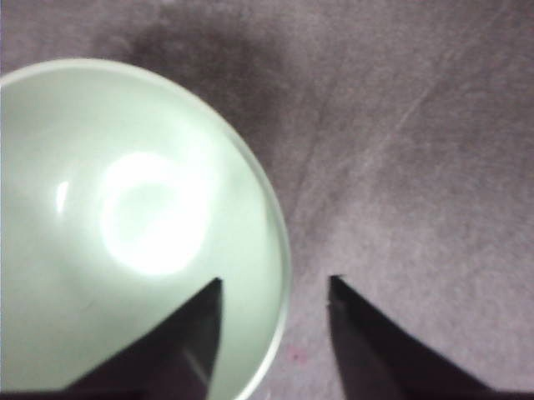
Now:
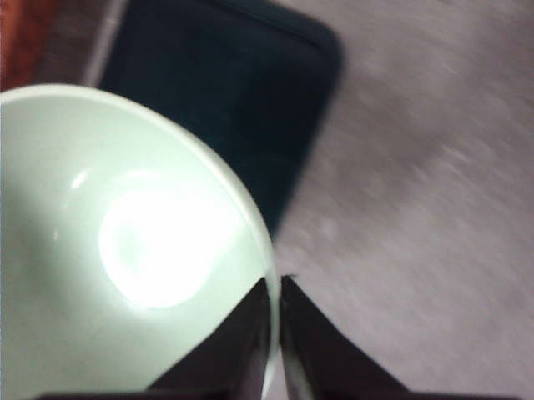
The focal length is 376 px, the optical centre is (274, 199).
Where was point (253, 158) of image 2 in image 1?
out of view
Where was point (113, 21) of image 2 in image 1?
out of view
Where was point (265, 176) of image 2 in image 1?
out of view
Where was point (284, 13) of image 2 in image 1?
out of view
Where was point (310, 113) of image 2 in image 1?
out of view
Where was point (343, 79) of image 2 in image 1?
out of view
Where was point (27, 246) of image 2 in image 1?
out of view
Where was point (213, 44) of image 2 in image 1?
out of view
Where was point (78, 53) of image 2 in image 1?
out of view
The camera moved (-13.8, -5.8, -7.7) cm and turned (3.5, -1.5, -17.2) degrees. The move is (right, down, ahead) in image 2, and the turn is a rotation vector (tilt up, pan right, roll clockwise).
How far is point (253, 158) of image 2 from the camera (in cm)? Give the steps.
Match in image 1: out of view, so can't triangulate
Depth ≈ 26.4 cm
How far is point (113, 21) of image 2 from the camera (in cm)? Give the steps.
Match in image 1: out of view, so can't triangulate
Depth ≈ 27.6 cm
